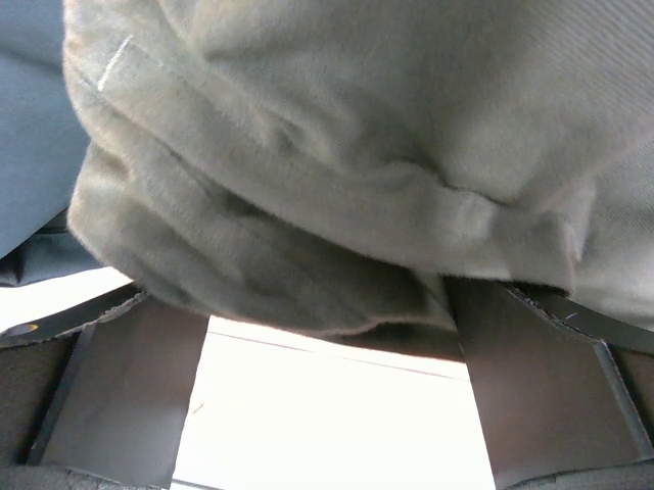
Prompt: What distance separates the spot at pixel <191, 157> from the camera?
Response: 9.1 cm

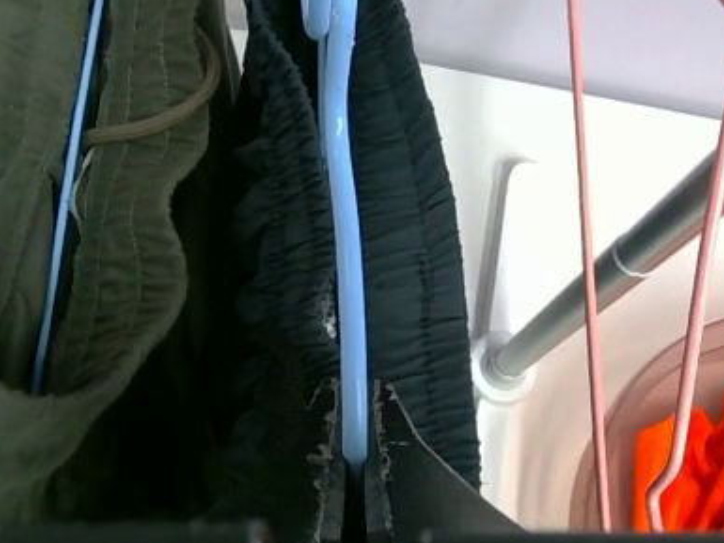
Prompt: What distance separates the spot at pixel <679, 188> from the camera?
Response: 30.4 cm

